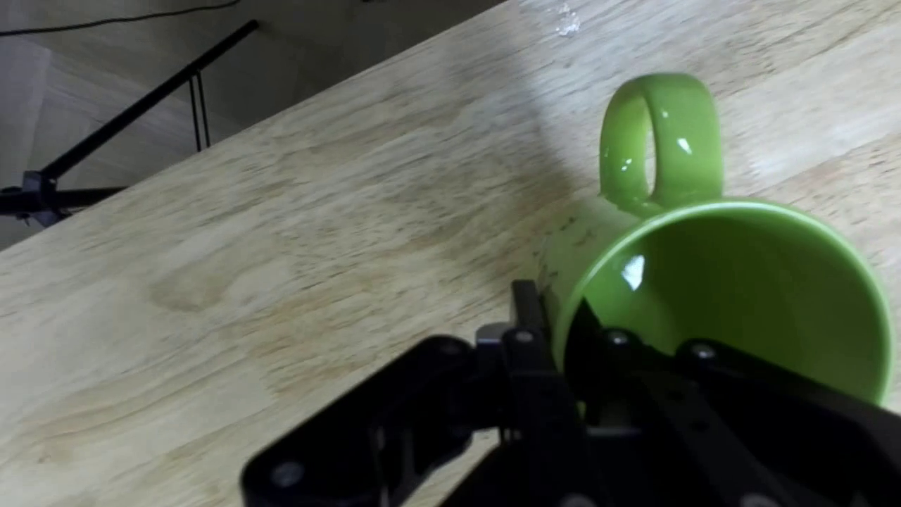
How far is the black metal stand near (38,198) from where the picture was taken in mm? From the viewpoint of this photo, the black metal stand near (38,198) is 554 mm away.
